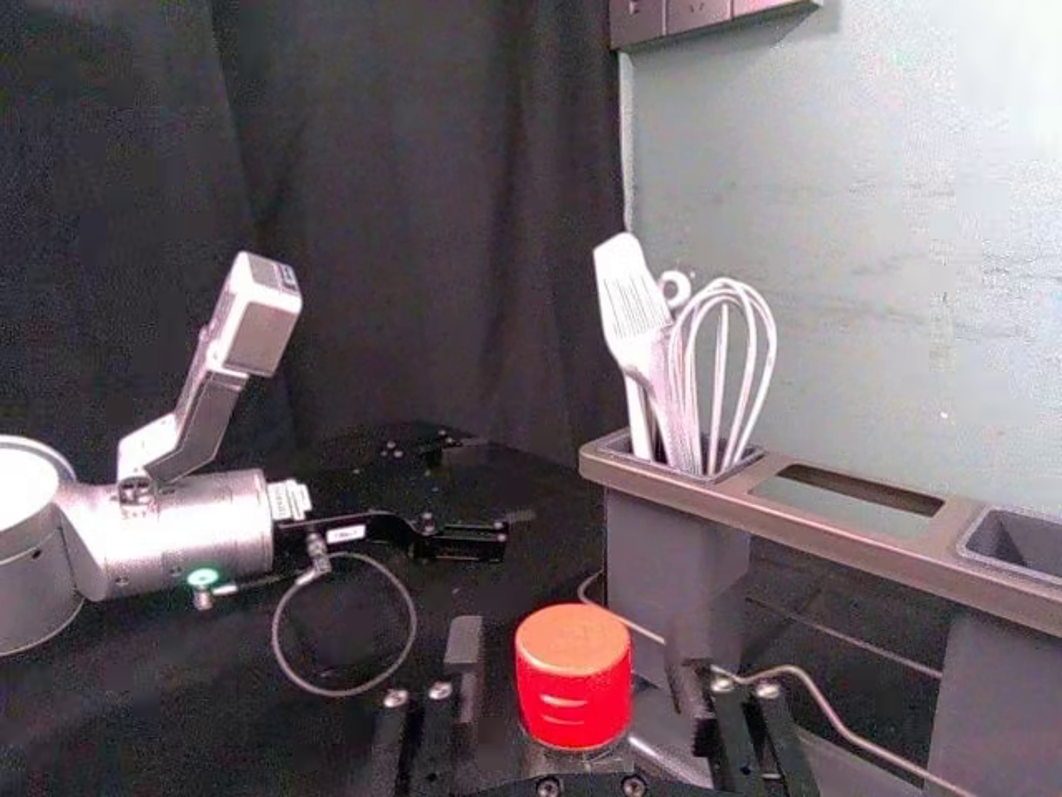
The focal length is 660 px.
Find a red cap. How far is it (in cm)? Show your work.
Position in the image: (573, 648)
Edges: (516, 677), (629, 677)
Apparent span = 629 - 516 = 113 px
Physical span: about 2.7 cm
Depth = focal length * physical span / apparent span = 660 * 2.7 / 113 = 15.8 cm
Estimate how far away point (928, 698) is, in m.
0.379
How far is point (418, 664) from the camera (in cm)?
41.1
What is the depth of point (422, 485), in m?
0.399
